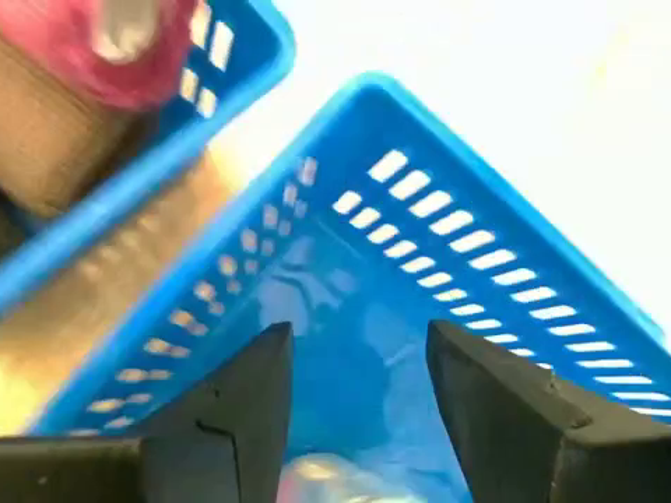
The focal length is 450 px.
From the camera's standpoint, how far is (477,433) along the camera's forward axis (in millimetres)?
81

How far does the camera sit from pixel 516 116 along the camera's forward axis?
177mm

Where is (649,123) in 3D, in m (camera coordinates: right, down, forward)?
(0.135, -0.055, 0.198)

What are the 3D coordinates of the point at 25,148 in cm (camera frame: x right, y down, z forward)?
(-7.0, -2.3, 9.9)

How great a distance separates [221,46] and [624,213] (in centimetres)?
16.9

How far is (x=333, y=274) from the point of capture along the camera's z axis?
14.6cm

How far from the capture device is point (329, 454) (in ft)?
0.462

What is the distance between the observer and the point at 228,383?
0.071m

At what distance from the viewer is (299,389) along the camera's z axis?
0.140 meters

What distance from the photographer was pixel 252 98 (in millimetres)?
88

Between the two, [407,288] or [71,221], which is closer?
[71,221]

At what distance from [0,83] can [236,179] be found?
2.47 inches

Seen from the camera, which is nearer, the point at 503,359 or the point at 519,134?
the point at 503,359

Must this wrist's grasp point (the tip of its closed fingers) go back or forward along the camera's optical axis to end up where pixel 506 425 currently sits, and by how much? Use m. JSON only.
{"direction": "back", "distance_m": 0.038}

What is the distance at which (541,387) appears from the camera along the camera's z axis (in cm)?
7.1

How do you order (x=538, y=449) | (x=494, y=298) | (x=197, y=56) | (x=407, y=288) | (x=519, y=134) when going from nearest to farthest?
(x=538, y=449) → (x=197, y=56) → (x=494, y=298) → (x=407, y=288) → (x=519, y=134)

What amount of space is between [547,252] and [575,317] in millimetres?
24

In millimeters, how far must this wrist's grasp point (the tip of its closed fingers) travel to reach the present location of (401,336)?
44

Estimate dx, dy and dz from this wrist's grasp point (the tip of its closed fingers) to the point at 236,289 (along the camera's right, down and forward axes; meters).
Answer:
(-0.036, -0.009, 0.024)

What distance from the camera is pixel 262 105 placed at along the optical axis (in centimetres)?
14.5

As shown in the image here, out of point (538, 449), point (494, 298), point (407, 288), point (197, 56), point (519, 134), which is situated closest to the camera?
point (538, 449)

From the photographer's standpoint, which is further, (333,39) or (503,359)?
(333,39)

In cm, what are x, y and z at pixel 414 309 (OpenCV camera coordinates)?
(2.6, 1.9, 15.2)

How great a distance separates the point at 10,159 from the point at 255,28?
0.207ft

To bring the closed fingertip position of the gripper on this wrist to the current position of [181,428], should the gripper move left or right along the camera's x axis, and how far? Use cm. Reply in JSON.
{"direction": "left", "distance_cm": 2.6}

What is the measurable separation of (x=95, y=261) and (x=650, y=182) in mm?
214

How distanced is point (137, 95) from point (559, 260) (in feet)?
0.326
